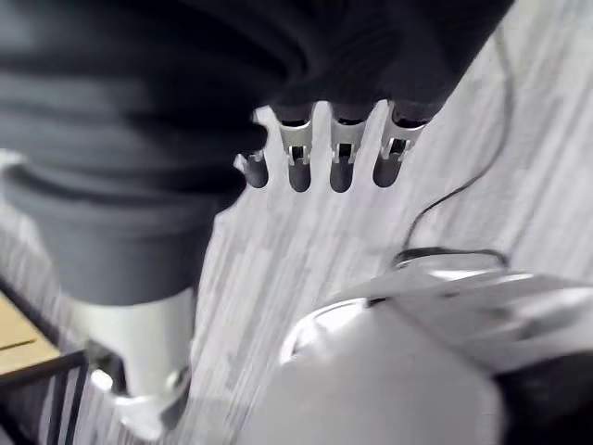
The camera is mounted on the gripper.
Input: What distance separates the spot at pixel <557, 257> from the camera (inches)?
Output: Maybe 18.8in.
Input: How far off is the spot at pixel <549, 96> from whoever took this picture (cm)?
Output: Close to 49.7cm.
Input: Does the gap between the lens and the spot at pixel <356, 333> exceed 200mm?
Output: No
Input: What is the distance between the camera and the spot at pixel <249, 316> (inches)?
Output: The depth is 28.1in.
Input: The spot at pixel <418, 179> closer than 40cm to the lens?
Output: No
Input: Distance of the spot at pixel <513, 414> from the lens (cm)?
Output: About 9.3cm from the camera.
